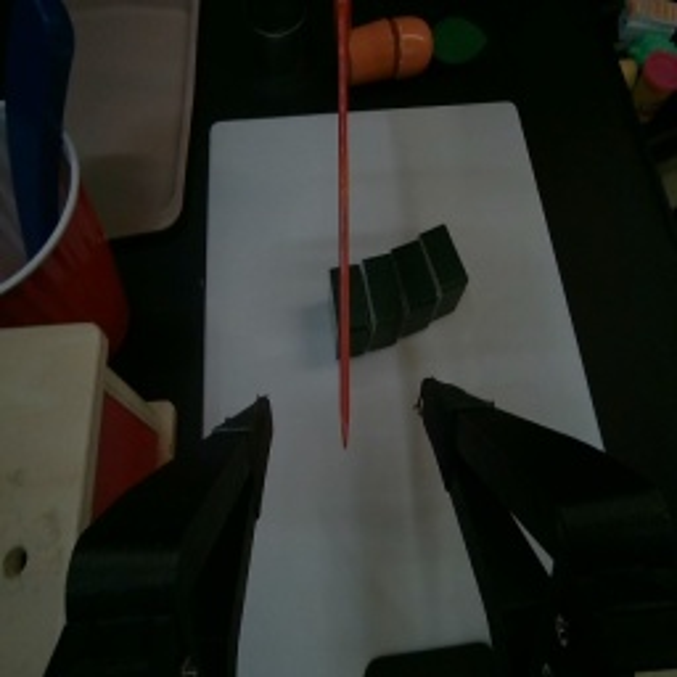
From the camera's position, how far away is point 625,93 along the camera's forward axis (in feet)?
1.232

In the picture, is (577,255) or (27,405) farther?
(577,255)

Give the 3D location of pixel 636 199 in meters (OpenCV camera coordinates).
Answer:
(0.250, -0.092, 0.340)

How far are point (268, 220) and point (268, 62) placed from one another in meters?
0.129

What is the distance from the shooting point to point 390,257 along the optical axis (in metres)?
0.285

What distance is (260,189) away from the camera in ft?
1.112

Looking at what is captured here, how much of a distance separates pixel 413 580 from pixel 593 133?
32.9 cm

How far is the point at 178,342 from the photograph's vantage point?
299 millimetres

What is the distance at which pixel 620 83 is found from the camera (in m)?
0.380

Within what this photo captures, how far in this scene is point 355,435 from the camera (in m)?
0.281

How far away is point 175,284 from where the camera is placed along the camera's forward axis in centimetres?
31.3

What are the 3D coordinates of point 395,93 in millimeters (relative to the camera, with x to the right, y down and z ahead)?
(52, -174, 373)

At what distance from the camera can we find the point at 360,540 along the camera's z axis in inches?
10.21

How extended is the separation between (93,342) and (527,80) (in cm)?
39.5

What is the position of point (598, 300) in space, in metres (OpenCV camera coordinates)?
(0.201, -0.026, 0.312)

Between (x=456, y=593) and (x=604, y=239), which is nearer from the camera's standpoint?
(x=456, y=593)

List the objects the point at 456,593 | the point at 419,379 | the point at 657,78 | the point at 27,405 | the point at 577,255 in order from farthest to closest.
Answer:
the point at 657,78
the point at 577,255
the point at 419,379
the point at 456,593
the point at 27,405

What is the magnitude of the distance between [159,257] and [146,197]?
46mm

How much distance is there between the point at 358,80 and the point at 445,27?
0.348 feet

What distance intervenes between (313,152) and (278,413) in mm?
175

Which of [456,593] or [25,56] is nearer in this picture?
[25,56]

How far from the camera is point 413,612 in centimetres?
24.7

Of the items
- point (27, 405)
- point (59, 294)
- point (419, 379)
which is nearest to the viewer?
point (27, 405)
